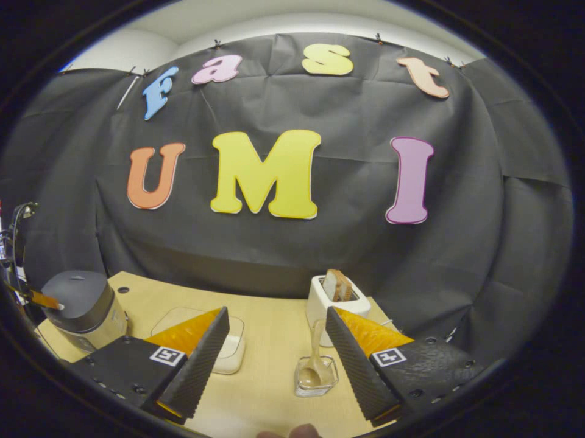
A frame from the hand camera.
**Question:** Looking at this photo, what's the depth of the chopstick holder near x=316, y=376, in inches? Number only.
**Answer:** 10.7

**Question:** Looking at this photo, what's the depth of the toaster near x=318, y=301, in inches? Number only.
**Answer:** 18.3

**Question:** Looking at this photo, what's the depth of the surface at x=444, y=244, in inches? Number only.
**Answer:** 20.9

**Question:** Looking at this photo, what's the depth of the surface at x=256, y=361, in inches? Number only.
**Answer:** 13.9

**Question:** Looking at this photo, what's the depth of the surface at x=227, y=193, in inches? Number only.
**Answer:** 23.9

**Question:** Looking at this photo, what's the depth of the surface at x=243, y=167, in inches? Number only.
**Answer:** 23.2

